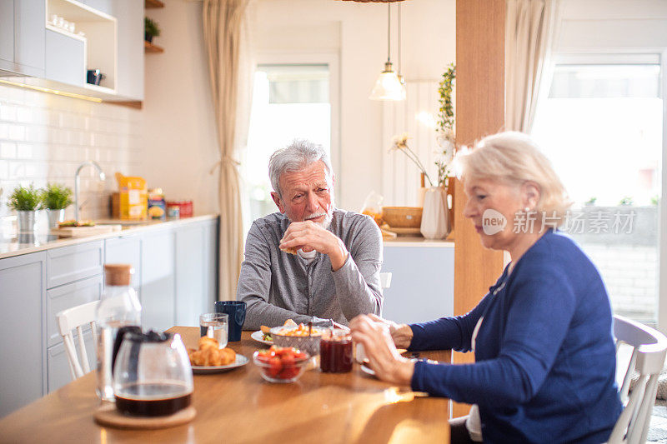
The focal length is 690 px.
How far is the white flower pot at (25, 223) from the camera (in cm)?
329.9
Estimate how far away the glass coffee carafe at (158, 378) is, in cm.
123.5
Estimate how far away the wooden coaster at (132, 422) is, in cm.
122.5
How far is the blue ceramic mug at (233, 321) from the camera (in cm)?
184.3
